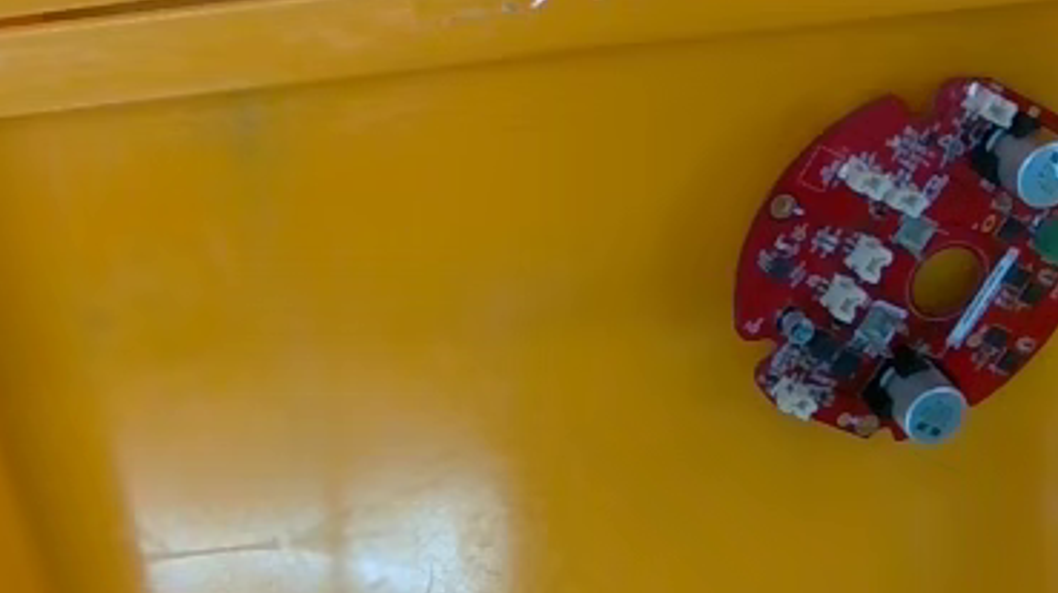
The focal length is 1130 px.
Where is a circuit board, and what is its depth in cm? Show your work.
Pixel: (841, 262)
Edges: (772, 399), (1056, 116)
Size in pixels = √((1056 − 772)² + (399 − 116)²) = 401 px
Physical size ≈ 9.2 cm
Distance = focal length × physical size ÷ size in pixels = 1130 × 9.2 ÷ 401 = 25.9 cm
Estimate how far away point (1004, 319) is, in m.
0.275
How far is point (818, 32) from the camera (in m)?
0.253
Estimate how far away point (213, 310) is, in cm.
27.1
